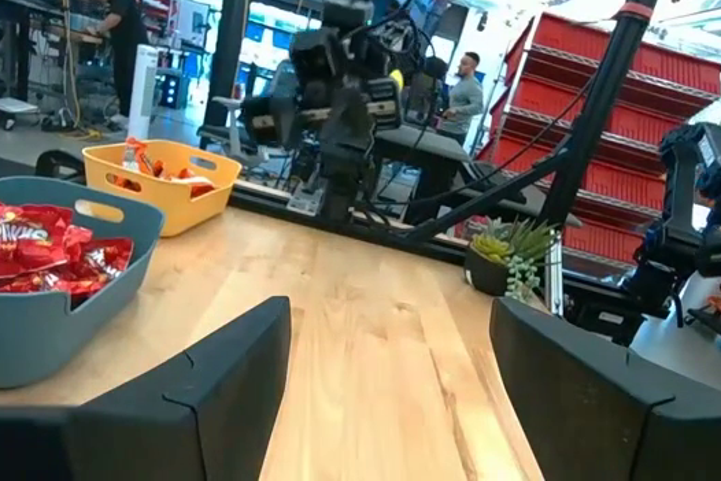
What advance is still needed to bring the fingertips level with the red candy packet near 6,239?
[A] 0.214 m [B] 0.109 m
[A] 0.214 m

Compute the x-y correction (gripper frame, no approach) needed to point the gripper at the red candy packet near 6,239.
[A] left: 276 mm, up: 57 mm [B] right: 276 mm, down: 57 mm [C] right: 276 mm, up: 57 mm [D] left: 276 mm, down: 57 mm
[D] left: 276 mm, down: 57 mm

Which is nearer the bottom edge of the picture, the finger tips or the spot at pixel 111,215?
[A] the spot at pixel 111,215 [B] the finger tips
[B] the finger tips

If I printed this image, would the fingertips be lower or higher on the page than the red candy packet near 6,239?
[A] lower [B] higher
[A] lower

